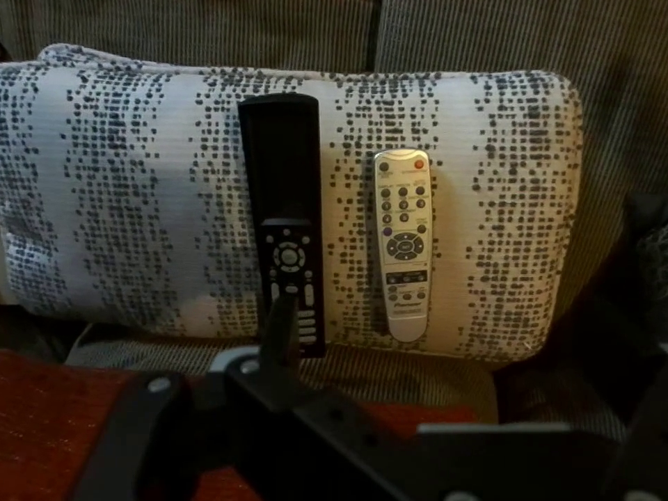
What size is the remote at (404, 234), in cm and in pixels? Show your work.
Physical size ≈ 16.4 cm
Edges: (401, 149), (409, 341)
Apparent size = sqrt((409 - 401)^2 + (341 - 149)^2) = 192 px
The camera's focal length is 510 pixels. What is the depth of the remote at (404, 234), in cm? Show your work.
Depth = focal length * physical size / apparent size = 510 * 16.4 / 192 = 43.6 cm
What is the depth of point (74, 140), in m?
0.446
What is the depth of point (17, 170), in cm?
46.9
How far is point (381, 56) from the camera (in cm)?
55.4
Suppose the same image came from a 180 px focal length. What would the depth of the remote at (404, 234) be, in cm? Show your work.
Depth = focal length * physical size / apparent size = 180 * 16.4 / 192 = 15.4 cm
